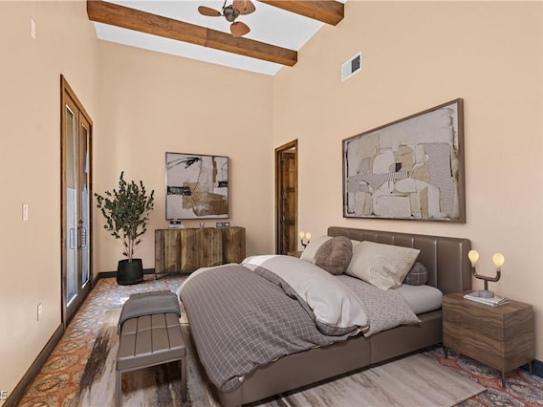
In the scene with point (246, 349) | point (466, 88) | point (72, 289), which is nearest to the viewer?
point (246, 349)

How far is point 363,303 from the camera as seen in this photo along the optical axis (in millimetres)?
2149

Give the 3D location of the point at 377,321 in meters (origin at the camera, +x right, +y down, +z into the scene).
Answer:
(0.76, 0.86, 2.08)

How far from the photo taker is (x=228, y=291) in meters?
2.13

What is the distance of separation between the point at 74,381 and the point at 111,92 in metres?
4.38

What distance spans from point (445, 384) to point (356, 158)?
2.53m

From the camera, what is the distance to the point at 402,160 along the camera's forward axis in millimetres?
3069

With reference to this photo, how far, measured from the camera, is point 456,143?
8.47 ft

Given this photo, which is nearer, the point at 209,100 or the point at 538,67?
the point at 538,67

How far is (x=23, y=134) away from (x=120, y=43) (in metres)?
3.78

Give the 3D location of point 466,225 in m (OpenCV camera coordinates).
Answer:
(1.72, 0.20, 2.56)

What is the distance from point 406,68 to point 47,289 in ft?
13.2

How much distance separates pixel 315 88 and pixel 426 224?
9.28 ft

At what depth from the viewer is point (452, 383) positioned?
1.98 meters

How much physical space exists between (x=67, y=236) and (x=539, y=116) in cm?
422

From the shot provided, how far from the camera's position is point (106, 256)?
4.62 meters

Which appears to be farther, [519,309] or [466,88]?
[466,88]

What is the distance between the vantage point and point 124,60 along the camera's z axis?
15.5ft

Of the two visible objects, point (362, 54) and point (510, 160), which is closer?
point (510, 160)

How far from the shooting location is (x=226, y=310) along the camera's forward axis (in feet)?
6.24

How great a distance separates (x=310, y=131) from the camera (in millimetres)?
4765

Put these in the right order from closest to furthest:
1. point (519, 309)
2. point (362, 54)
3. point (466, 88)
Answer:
1. point (519, 309)
2. point (466, 88)
3. point (362, 54)

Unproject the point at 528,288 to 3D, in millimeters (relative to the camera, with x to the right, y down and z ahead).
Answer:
(1884, 623, 2161)
